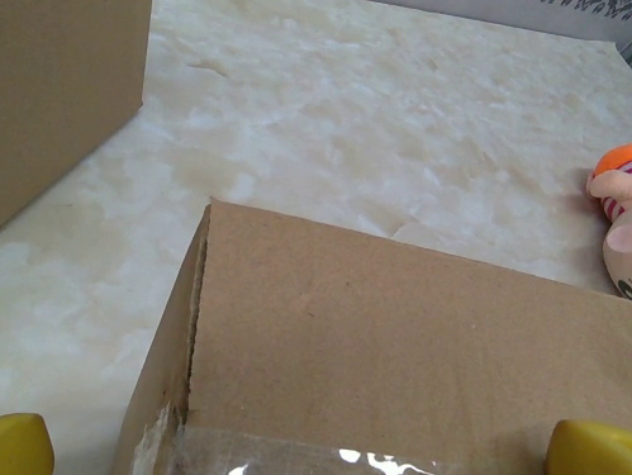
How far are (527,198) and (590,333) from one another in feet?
1.107

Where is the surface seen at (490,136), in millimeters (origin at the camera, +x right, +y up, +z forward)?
(157, 91, 459)

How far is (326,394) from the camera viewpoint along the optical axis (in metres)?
0.080

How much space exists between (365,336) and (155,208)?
0.217m

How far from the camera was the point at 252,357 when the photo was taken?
3.07 inches

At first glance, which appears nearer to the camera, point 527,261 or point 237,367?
point 237,367

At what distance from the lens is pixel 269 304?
8.5cm

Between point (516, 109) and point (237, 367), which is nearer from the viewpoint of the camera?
point (237, 367)

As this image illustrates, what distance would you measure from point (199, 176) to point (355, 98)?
6.44 inches

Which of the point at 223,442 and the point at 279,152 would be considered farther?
the point at 279,152

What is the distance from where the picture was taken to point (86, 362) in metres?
0.221

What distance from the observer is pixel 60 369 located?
216 mm

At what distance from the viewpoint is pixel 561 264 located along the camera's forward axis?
402mm

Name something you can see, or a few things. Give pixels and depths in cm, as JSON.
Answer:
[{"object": "carton", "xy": [404, 321], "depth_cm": 9.6}]

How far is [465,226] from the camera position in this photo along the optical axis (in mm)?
378

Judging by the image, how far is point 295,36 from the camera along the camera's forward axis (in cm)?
41.9

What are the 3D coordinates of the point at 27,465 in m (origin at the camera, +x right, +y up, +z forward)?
(-0.051, -0.040, 0.084)

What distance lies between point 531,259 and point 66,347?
1.078ft
